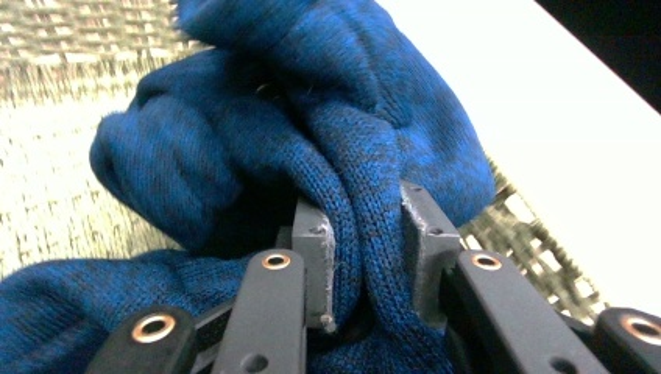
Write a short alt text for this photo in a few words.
Robot gripper pinching soft blue fabric

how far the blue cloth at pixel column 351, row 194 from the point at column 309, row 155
0.6 inches

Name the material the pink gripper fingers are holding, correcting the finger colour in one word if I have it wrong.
Grey

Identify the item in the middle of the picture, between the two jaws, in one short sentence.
It is a piece of blue knitted fabric.

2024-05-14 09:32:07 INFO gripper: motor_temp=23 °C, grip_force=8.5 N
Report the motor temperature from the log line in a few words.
23 °C

